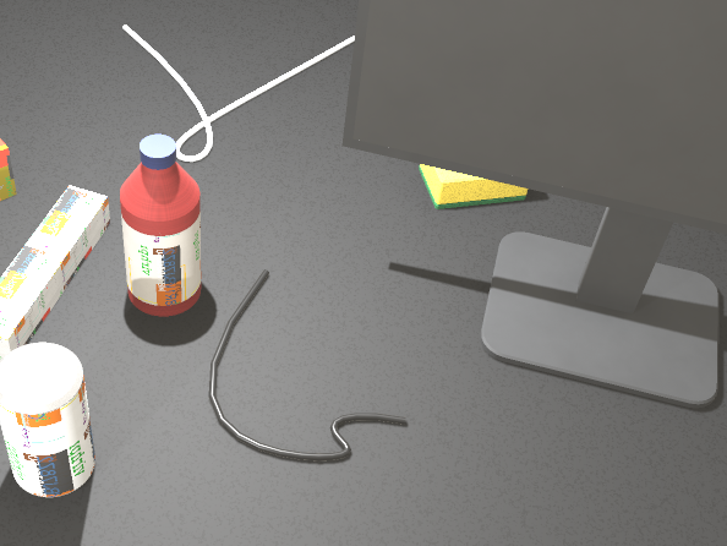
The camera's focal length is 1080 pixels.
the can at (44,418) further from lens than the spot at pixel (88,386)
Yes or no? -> no
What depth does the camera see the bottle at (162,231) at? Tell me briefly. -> The bottle at (162,231) sits 912 mm from the camera.
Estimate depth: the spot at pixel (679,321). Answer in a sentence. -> From the viewpoint of this photo, the spot at pixel (679,321) is 1042 mm away.
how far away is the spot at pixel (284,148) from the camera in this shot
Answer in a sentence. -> The distance from the camera to the spot at pixel (284,148) comes out to 1169 mm.
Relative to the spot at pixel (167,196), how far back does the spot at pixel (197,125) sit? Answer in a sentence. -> Along the optical axis, the spot at pixel (197,125) lies beyond the spot at pixel (167,196) by 272 mm.
